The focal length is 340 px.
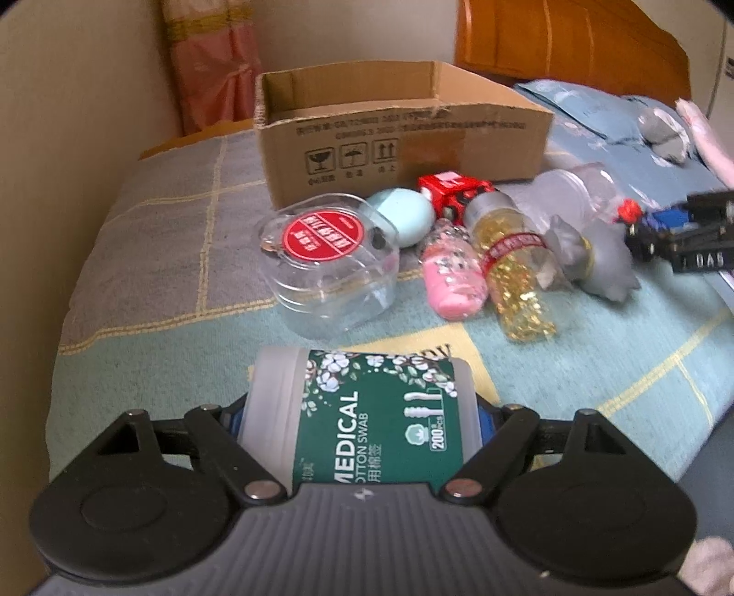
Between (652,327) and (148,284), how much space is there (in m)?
0.37

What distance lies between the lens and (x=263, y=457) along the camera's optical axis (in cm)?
9.8

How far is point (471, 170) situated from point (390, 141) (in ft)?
0.27

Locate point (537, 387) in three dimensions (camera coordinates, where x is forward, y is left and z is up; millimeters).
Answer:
(163, -93, -43)

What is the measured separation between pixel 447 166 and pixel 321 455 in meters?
0.24

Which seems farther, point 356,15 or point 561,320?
point 356,15

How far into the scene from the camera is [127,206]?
28.0 centimetres

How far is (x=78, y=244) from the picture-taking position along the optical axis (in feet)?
0.95

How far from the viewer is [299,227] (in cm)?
18.5

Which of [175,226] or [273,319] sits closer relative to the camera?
[273,319]

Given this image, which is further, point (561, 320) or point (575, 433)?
point (561, 320)

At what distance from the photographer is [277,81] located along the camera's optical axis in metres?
0.36

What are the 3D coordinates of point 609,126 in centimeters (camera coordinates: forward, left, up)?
(71.4, -73.7, 54.3)

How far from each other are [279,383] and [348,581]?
0.08 meters

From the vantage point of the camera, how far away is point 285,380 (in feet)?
0.39

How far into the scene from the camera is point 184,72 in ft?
2.04

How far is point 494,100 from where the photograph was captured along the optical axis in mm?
309
